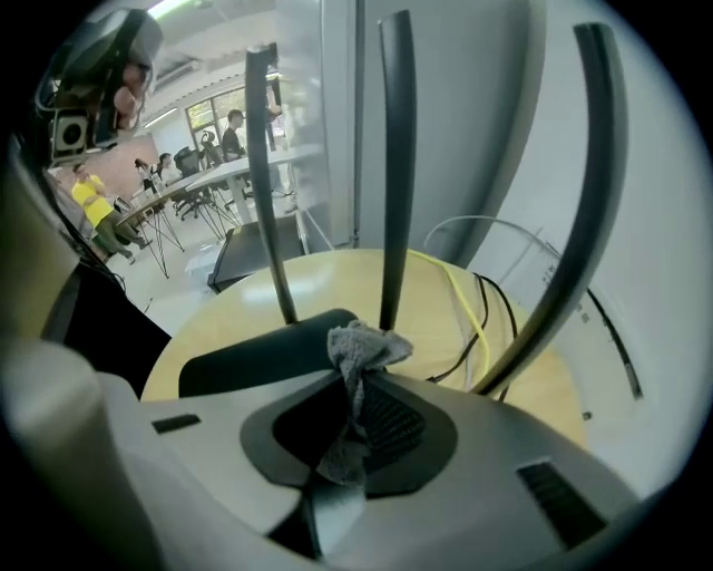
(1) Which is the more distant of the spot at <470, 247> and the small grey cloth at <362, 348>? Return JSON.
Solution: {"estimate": "spot at <470, 247>"}
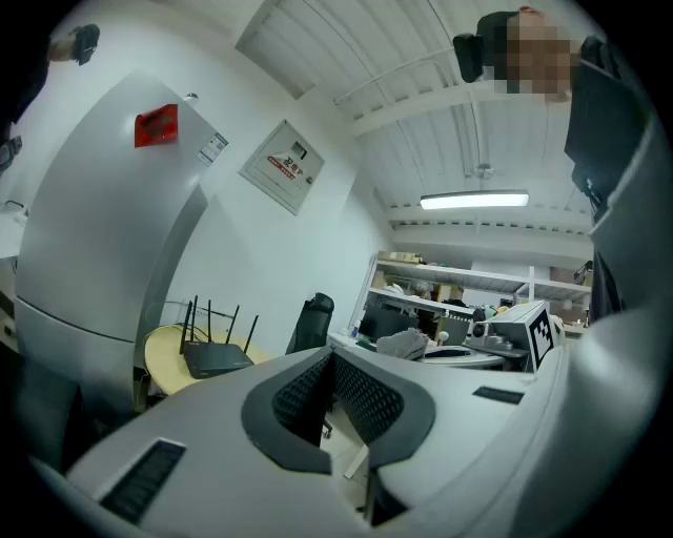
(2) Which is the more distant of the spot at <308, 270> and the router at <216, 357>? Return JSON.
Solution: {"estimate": "spot at <308, 270>"}
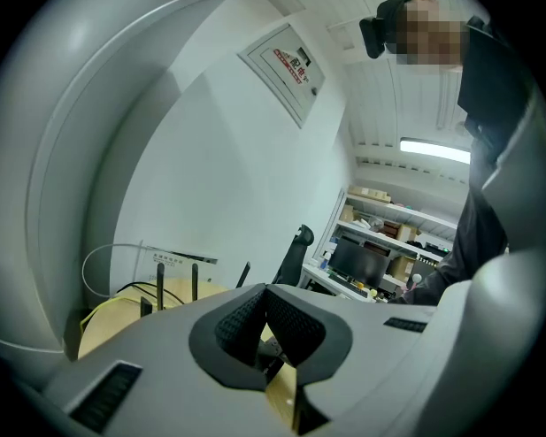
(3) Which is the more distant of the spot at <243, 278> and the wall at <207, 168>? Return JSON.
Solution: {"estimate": "wall at <207, 168>"}
